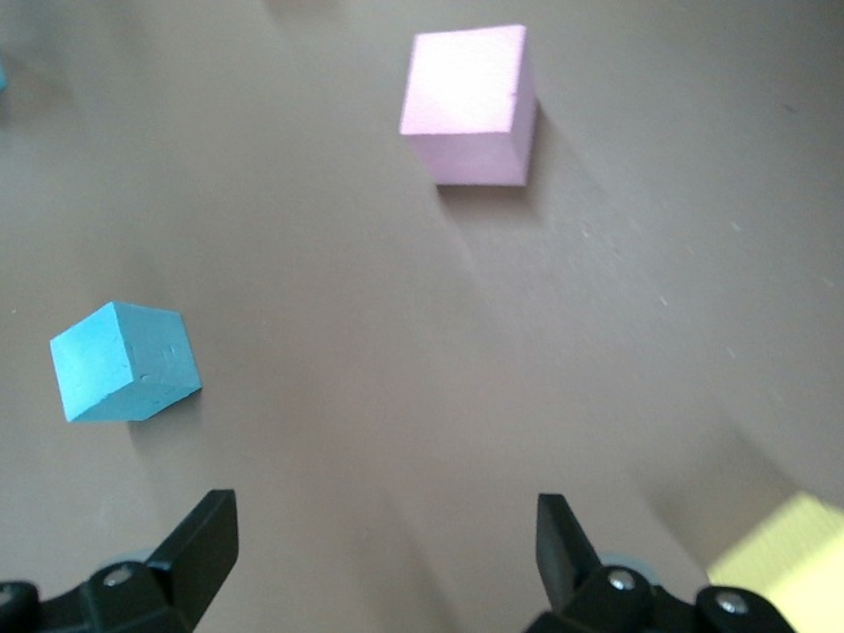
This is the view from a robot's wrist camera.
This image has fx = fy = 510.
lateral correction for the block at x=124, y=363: left
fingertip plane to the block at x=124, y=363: 157 millimetres
